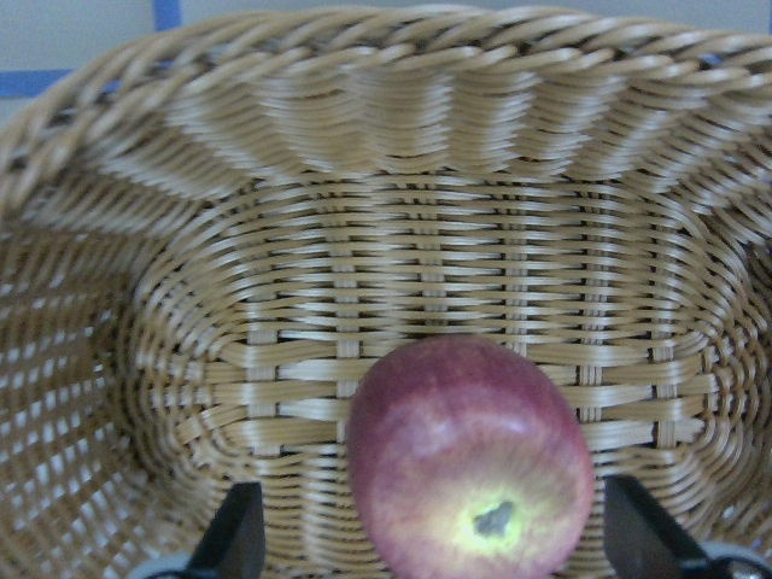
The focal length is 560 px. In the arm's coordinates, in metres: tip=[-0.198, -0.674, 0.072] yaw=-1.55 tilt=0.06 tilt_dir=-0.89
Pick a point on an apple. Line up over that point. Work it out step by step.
Apple: at (473, 477)
Going straight down, the gripper lands at: (429, 491)
Offset right in the image ≈ 0.011 m
Offset up in the image ≈ 0.007 m
Image right, in the arm's axes = (cos(yaw), sin(yaw)) = (cos(-1.55), sin(-1.55)) = (0.021, -1.000)
Image up, in the arm's axes = (-sin(yaw), cos(yaw)) = (1.000, 0.021)
Move = offset right * image right + offset up * image up = 0.011 * (0.021, -1.000) + 0.007 * (1.000, 0.021) = (0.007, -0.011) m
New position = tip + move = (-0.198, -0.674) + (0.007, -0.011) = (-0.191, -0.685) m
Distance to move = sqrt(0.007^2 + (-0.011)^2) = 0.013 m
Lined up already (within 0.02 m)? 0.013 < 0.02, so yes
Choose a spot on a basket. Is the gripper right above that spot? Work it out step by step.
Basket: at (261, 199)
Going straight down, the gripper lands at: (429, 491)
Offset right in the image ≈ -0.055 m
Offset up in the image ≈ 0.088 m
Image right, in the arm's axes = (cos(yaw), sin(yaw)) = (cos(-1.55), sin(-1.55)) = (0.021, -1.000)
Image up, in the arm's axes = (-sin(yaw), cos(yaw)) = (1.000, 0.021)
Move = offset right * image right + offset up * image up = -0.055 * (0.021, -1.000) + 0.088 * (1.000, 0.021) = (0.087, 0.057) m
New position = tip + move = (-0.198, -0.674) + (0.087, 0.057) = (-0.111, -0.617) m
Distance to move = sqrt(0.087^2 + 0.057^2) = 0.104 m
Lined up (within 0.02 m)? 0.104 >= 0.02, so no
